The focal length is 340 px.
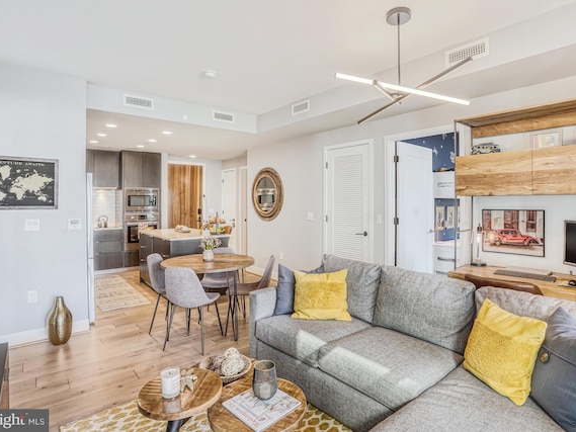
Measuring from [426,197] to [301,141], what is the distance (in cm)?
219

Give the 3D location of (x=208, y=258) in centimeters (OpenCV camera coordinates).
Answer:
(-89, 48, 389)

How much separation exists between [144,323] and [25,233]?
155 centimetres

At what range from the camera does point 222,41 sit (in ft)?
9.80

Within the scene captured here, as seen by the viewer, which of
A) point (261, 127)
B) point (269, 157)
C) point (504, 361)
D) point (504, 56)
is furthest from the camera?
point (269, 157)

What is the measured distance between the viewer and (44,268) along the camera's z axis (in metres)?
3.71

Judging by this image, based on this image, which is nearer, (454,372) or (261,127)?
(454,372)

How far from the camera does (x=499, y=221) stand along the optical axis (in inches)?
131

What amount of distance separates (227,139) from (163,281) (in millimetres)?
2836

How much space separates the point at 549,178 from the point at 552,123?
62 cm

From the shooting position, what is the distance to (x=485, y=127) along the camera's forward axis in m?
3.39

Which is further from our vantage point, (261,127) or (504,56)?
(261,127)

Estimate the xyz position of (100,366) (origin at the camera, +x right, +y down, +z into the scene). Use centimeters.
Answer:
(-163, 132, 307)

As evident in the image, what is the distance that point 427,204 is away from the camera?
487 centimetres

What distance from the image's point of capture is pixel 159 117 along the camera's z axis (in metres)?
4.57

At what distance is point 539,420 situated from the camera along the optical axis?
4.77 feet

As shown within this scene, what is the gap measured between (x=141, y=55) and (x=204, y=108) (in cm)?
167

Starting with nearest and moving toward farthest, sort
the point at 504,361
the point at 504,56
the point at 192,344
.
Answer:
the point at 504,361, the point at 504,56, the point at 192,344

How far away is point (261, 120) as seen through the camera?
5331mm

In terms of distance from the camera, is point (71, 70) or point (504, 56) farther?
point (71, 70)

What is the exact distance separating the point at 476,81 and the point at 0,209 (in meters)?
4.69

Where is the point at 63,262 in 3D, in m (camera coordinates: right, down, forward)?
(-2.42, 0.50, 3.81)

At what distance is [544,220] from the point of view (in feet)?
9.94
